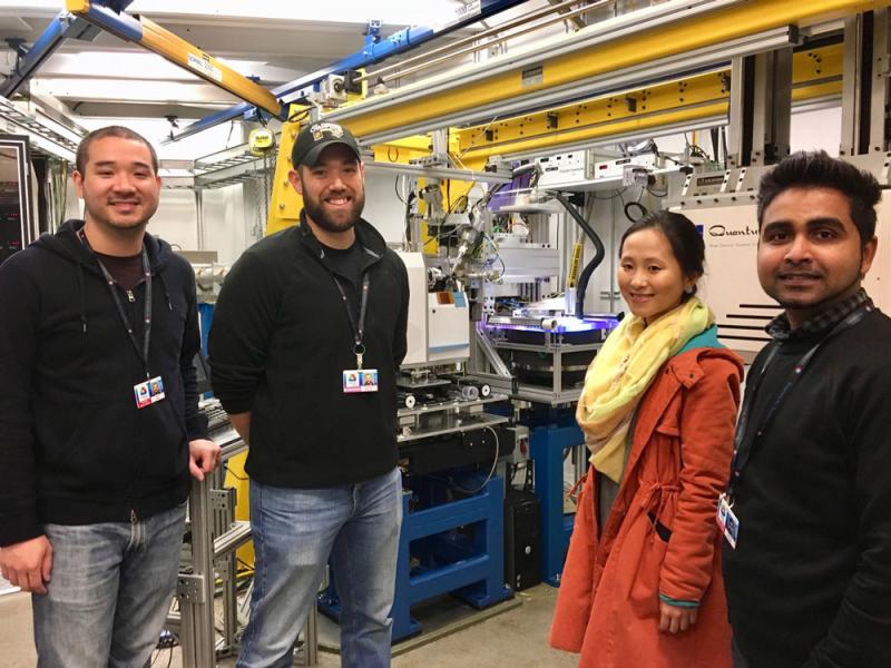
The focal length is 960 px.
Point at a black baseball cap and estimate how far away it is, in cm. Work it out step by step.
Position in the image: (320, 143)
Endpoints: (291, 151), (351, 133)
Span in pixels = √((351 − 291)² + (151 − 133)²) = 63 px
Actual span ≈ 13.8 cm
Distance from the camera = focal length × actual span / span in pixels = 960 × 13.8 / 63 = 210.3 cm
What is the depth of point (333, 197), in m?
2.078
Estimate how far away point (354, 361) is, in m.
2.076
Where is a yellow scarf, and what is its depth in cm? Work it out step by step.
Position in the image: (629, 377)
Endpoints: (591, 462), (692, 297)
Span in pixels = √((692 − 591)² + (462 − 297)²) = 193 px
Actual span ≈ 39.4 cm
Distance from the camera = focal length × actual span / span in pixels = 960 × 39.4 / 193 = 196.0 cm
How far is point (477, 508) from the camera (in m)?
3.078
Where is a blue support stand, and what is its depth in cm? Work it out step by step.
Position in the image: (443, 551)
Endpoints: (334, 618), (503, 495)
Span in pixels = √((503 − 334)² + (618 − 495)²) = 209 px
Actual span ≈ 68.0 cm
Distance from the camera = focal length × actual span / span in pixels = 960 × 68.0 / 209 = 312.3 cm
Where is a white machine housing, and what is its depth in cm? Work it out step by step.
Position in the image: (434, 320)
Endpoints: (415, 253), (446, 363)
Span in pixels = √((446 − 415)² + (363 − 253)²) = 114 px
Actual span ≈ 36.5 cm
Distance from the camera = focal length × actual span / span in pixels = 960 × 36.5 / 114 = 307.4 cm
